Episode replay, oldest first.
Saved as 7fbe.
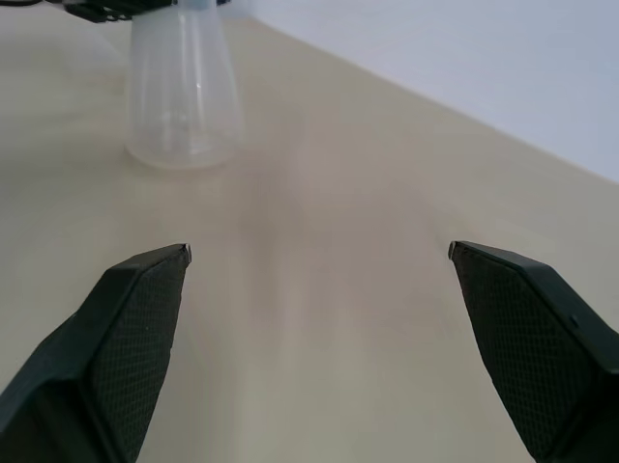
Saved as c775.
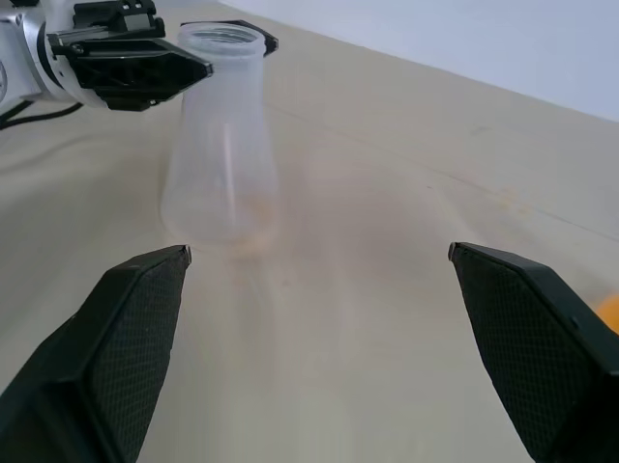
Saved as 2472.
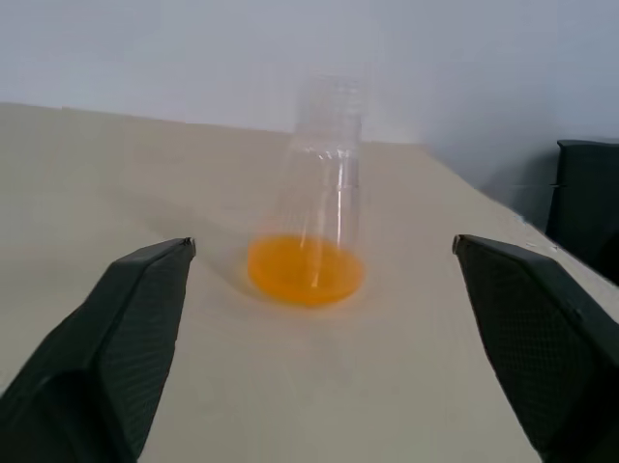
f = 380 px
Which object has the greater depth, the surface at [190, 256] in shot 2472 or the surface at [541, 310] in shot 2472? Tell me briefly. The surface at [190, 256] in shot 2472 is more distant.
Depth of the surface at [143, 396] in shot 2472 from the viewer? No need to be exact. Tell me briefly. I'd say 7 cm.
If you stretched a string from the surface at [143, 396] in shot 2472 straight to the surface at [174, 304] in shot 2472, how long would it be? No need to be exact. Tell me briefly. They're about 2 cm apart.
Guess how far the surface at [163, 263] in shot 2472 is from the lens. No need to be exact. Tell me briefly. Roughly 8 cm.
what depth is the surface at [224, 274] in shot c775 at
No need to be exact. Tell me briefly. Looks like 25 cm.
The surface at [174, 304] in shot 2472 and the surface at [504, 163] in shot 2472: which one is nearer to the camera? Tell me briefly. the surface at [174, 304] in shot 2472
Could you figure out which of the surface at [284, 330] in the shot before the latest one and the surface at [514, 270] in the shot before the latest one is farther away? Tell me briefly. The surface at [284, 330] in the shot before the latest one.
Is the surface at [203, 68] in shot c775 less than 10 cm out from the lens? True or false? false
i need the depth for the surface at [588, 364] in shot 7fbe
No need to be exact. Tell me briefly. That's 6 cm.
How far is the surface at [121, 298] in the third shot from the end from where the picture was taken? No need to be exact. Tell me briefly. Depth: 7 cm.
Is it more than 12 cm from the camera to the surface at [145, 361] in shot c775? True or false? false
